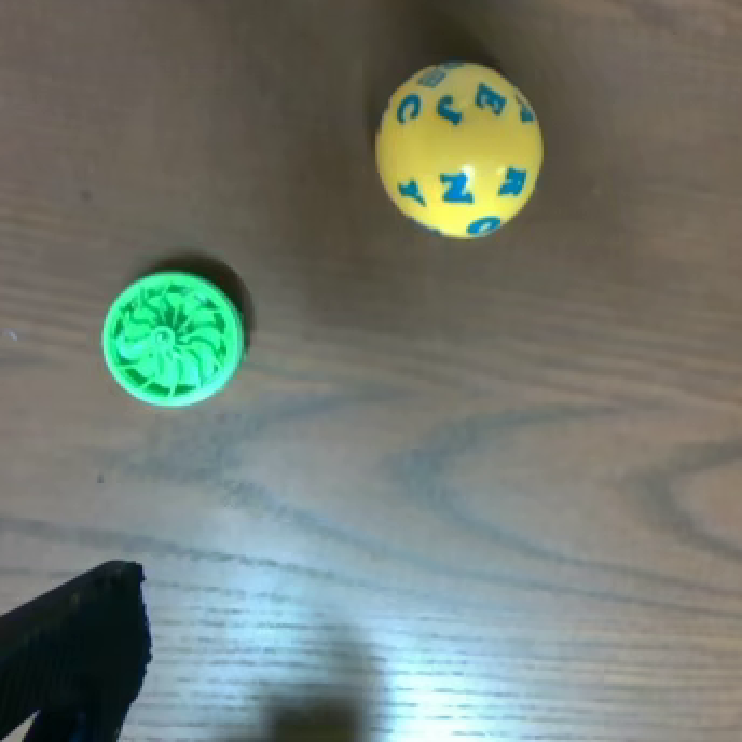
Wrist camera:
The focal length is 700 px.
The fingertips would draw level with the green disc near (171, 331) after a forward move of 6.8 inches.
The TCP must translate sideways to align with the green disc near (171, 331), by 4.5 inches to the left.
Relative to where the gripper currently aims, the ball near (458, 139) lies 0.2 inches to the left and 1.3 inches up.
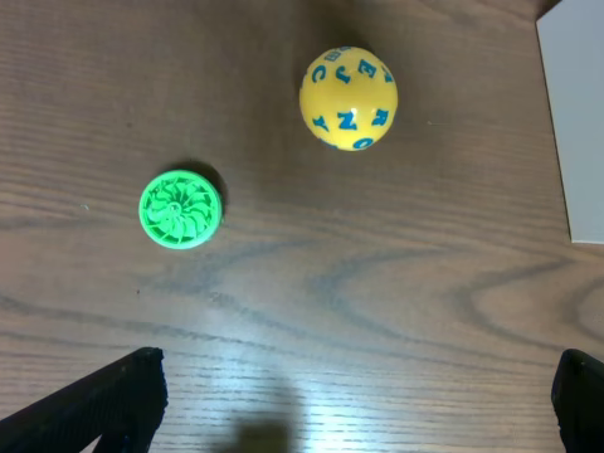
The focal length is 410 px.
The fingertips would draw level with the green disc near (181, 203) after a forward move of 6.9 inches.
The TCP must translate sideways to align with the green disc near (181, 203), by 4.4 inches to the left.
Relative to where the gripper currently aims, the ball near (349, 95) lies 0.1 inches to the left and 1.4 inches up.
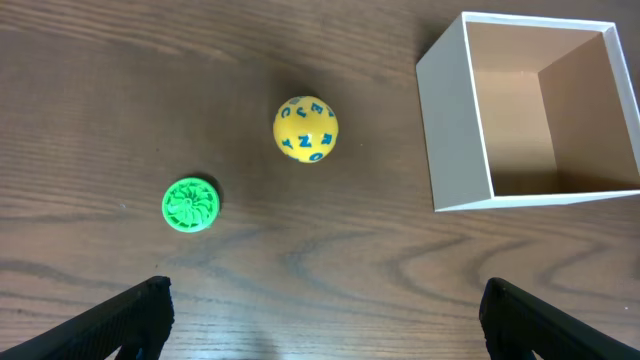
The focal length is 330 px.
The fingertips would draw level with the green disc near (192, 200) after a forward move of 7.7 inches.
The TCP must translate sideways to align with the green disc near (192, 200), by 4.8 inches to the left.
